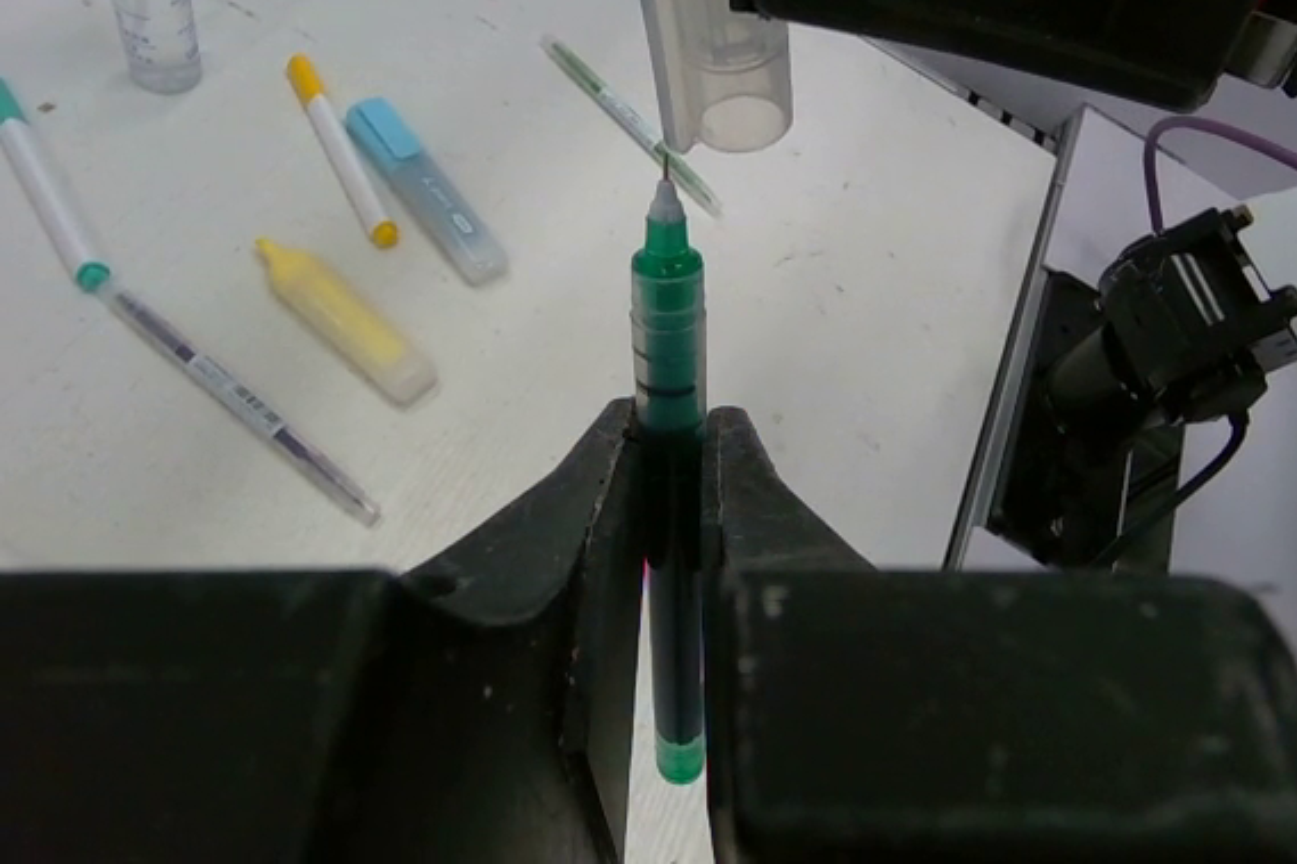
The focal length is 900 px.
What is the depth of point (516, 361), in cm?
42.6
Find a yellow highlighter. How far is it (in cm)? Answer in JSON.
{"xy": [306, 283], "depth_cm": 39.8}
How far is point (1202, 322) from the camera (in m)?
0.402
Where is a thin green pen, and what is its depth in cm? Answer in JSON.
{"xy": [559, 53], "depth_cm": 54.3}
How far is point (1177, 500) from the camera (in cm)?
46.6
